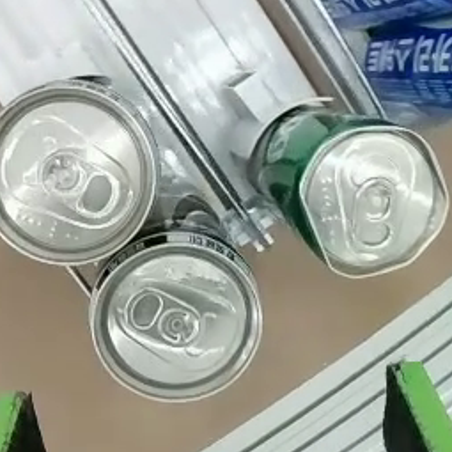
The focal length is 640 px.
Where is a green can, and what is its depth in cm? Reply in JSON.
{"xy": [357, 183], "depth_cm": 20.0}
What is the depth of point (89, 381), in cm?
35.2
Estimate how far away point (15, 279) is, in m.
0.34
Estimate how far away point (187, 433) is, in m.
0.36
